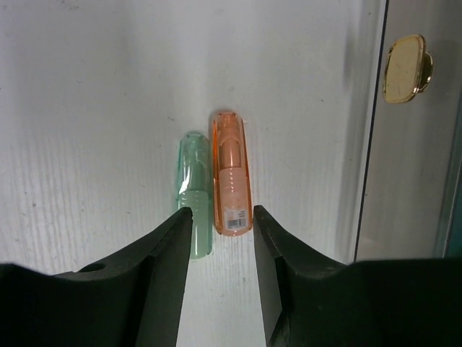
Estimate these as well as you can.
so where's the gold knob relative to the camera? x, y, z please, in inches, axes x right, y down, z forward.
(4.1, -2.6, 6.5)
